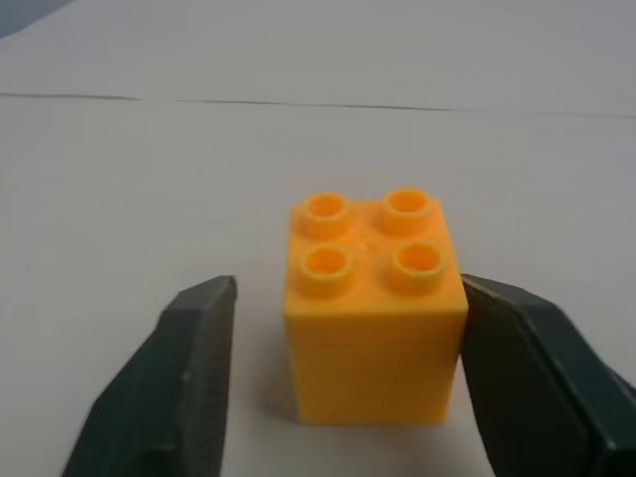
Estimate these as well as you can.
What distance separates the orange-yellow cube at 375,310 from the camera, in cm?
8.3 cm
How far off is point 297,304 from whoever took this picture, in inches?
3.4 in
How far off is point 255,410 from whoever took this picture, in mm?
104 mm
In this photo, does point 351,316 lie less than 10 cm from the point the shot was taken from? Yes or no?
yes
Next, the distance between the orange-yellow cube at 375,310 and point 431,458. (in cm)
3.5 cm
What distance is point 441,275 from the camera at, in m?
0.085 m
